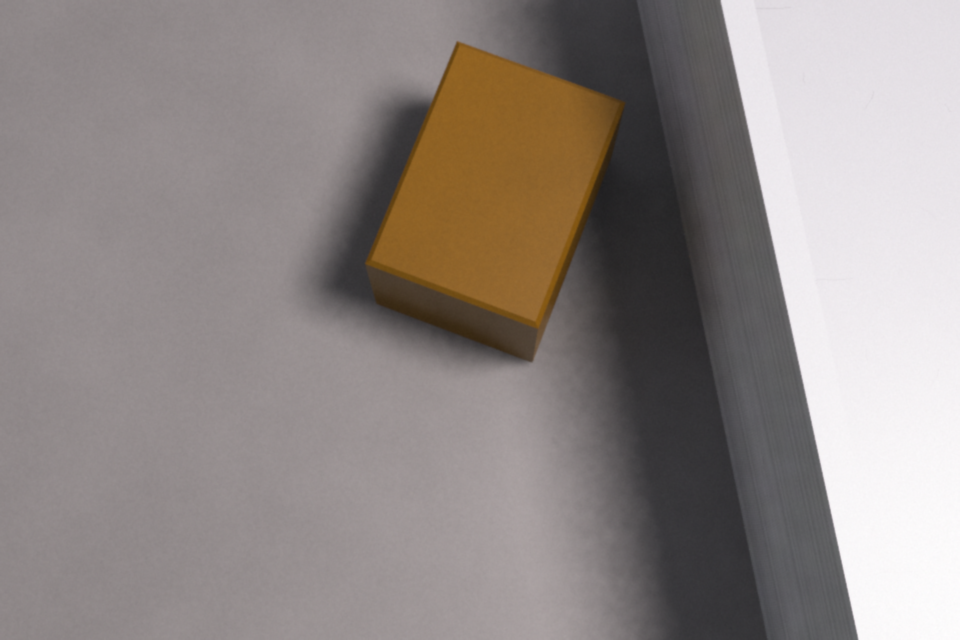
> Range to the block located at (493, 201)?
The estimated depth of the block located at (493, 201) from the camera is 29.1 centimetres.
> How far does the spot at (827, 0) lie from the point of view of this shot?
As far as I can tell, the spot at (827, 0) is 33.3 centimetres from the camera.
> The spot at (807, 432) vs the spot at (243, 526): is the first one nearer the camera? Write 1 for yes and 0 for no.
1
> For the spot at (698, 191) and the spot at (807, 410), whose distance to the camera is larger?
For the spot at (698, 191) versus the spot at (807, 410), the deeper object is the spot at (698, 191).
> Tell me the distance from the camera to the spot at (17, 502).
Measured from the camera, the spot at (17, 502) is 31.4 centimetres away.
